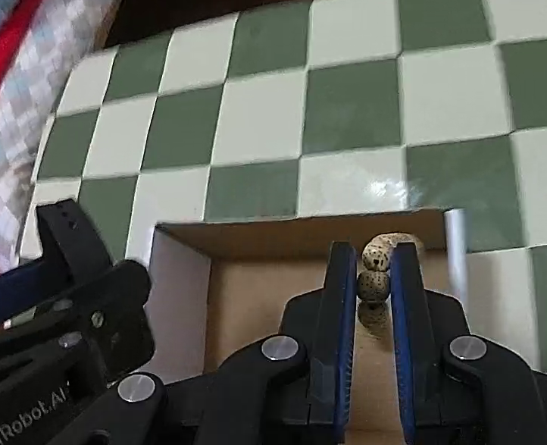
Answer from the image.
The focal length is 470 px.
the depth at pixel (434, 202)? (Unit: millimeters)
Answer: 291
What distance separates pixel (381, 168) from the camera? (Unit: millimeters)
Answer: 313
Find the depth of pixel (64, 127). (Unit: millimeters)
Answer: 471
